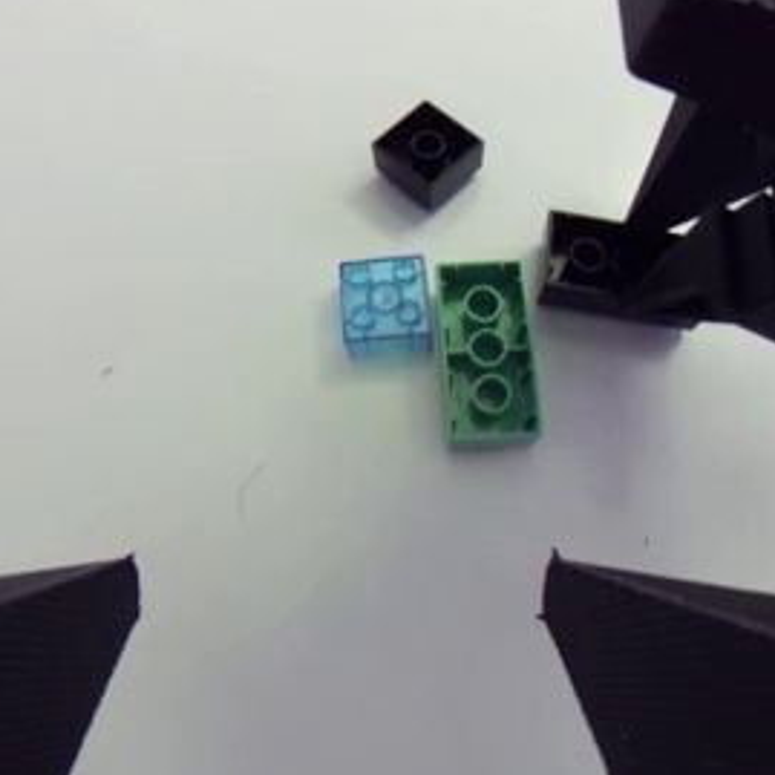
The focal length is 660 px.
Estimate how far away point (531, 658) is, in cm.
21.1
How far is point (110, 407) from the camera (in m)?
0.255
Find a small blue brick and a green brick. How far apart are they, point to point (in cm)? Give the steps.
Small blue brick: pixel (381, 283), depth ~ 23.0 cm
Green brick: pixel (485, 326), depth ~ 22.0 cm
Offset across the image ~ 3.9 cm
Depth offset = 23.0 - 22.0 = 1.0 cm
Distance = sqrt(offset across the image**2 + depth offset**2) = sqrt(3.9**2 + 1.0**2) = 4.0 cm
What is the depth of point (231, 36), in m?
0.292
